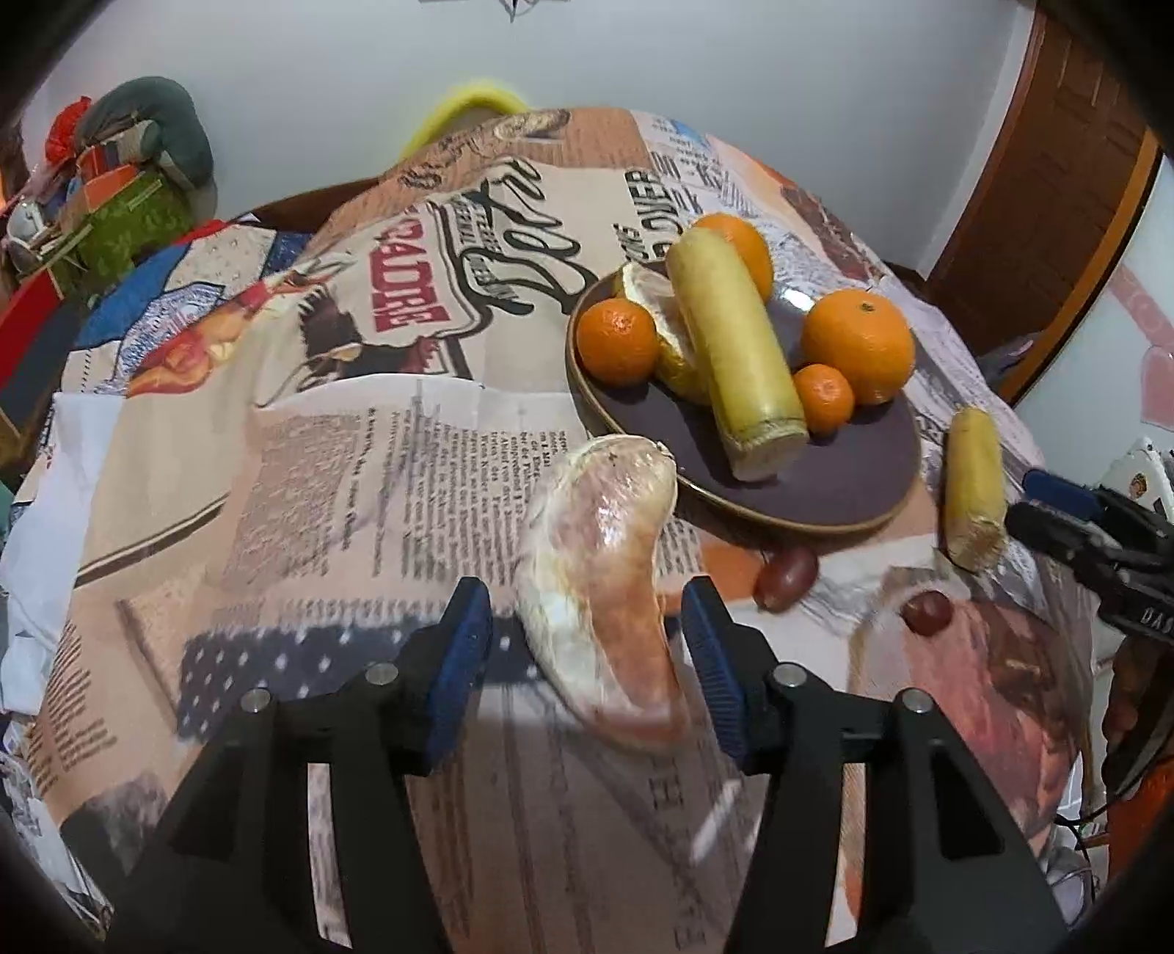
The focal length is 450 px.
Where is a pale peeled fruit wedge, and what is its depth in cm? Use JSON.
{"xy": [596, 514], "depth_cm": 13.3}
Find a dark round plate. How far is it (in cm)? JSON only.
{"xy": [850, 481], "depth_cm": 18.8}
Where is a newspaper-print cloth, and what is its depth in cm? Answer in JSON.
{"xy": [340, 445], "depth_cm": 15.5}
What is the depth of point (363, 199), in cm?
42.5
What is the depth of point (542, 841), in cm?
9.1
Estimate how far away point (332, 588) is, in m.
0.121
